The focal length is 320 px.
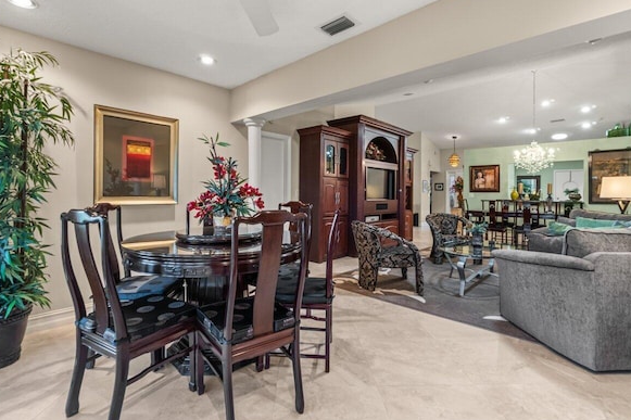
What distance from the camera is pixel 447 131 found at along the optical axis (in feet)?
30.6

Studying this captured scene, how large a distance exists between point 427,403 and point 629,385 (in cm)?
127

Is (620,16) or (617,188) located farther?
(617,188)

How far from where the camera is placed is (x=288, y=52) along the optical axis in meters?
3.18

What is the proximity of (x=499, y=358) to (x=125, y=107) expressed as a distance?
161 inches

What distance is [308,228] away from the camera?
5.51ft

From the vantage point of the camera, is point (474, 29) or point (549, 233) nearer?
point (474, 29)

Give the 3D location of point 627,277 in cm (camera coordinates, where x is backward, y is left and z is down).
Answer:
(-200, -196, 42)

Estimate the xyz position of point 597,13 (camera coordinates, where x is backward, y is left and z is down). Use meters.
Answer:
(-1.77, -1.59, -1.11)

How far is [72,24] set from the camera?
262cm

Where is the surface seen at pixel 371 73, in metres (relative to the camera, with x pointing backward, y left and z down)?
(-2.73, -0.49, -1.19)

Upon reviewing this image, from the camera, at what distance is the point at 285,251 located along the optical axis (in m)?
1.89

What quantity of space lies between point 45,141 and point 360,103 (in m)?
4.79

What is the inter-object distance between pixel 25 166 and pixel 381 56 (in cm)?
290

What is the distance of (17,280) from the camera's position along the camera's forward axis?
2245mm

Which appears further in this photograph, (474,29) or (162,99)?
(162,99)

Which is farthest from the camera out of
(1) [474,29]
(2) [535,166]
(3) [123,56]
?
(2) [535,166]

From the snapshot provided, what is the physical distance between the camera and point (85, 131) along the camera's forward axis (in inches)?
121

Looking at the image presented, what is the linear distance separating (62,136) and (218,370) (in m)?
2.32

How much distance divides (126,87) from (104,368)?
2.73m

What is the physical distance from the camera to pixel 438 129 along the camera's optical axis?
9.09 m

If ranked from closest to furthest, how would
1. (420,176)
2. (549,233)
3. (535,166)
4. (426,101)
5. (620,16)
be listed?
(620,16) → (549,233) → (426,101) → (535,166) → (420,176)

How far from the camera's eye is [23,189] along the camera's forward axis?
2254mm
